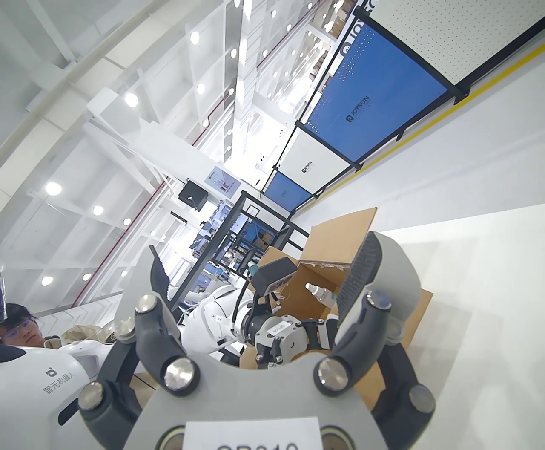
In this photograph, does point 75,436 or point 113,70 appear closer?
point 75,436

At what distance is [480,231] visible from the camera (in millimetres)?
338

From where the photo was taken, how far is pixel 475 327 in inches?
10.63

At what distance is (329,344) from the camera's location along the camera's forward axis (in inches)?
11.42

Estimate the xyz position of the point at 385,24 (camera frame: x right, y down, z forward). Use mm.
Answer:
(1038, -1740, 1600)

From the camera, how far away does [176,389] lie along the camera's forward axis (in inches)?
2.11

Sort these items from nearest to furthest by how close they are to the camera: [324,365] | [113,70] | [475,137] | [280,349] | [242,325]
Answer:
[324,365] → [280,349] → [242,325] → [475,137] → [113,70]

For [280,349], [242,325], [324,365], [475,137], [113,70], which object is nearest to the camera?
[324,365]

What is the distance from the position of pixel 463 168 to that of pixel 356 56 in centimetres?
155.2

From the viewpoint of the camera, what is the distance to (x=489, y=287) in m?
0.281

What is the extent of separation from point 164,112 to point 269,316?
4.871m

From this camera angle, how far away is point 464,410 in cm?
22.7

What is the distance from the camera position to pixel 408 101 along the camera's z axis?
6.888ft

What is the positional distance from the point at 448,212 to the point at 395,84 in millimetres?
1628

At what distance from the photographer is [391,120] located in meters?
2.401

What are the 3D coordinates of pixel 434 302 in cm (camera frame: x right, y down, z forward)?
(30.1, 13.9, 35.0)

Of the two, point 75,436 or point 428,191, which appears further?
point 428,191

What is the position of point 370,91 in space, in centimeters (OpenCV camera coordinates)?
(117.7, -149.8, 220.9)

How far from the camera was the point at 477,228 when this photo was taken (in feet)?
1.135

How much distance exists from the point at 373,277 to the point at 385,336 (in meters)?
0.020

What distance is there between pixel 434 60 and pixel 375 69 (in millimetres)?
528

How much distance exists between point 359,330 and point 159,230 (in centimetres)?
604.0

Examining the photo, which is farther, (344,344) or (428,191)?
(428,191)
